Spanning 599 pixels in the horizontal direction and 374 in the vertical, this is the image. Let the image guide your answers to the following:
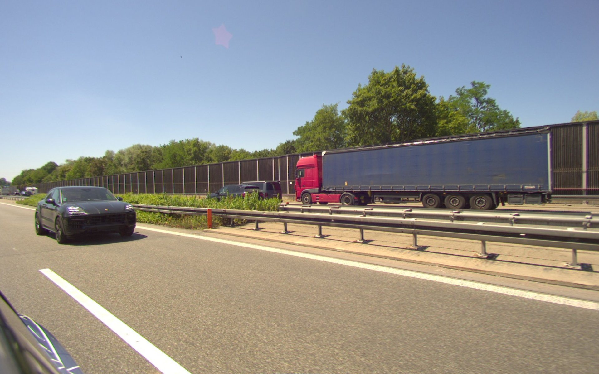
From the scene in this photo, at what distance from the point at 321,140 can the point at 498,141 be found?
21.9 m

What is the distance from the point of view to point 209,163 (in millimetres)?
73027

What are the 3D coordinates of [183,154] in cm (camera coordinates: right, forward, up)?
(-2764, 7760, 773)

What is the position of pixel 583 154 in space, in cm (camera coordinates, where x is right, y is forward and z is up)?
(1304, 1406, 139)

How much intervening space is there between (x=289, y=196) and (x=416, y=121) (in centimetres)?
2101

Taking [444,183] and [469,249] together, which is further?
[444,183]

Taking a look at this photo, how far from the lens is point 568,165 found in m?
14.4

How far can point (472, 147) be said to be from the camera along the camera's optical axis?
55.9 feet

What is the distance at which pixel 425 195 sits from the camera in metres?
19.2

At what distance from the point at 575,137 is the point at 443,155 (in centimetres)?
569

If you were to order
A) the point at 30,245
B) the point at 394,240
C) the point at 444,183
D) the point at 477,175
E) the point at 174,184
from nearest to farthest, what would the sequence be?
the point at 394,240 < the point at 30,245 < the point at 477,175 < the point at 444,183 < the point at 174,184

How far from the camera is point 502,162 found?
16.1 meters

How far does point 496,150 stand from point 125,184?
76.1 meters

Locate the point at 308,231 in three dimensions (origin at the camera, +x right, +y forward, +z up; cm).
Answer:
(42, 995, -141)

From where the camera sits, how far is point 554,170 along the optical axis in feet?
48.3

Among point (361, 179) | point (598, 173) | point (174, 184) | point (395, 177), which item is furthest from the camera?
point (174, 184)

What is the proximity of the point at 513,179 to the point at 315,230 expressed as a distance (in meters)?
12.1

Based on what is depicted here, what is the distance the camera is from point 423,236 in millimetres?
6386

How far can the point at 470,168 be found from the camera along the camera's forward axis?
673 inches

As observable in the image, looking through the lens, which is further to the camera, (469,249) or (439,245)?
(439,245)

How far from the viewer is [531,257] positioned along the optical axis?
5627 mm

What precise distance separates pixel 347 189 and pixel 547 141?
1259cm

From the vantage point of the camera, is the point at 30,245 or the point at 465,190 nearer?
the point at 30,245
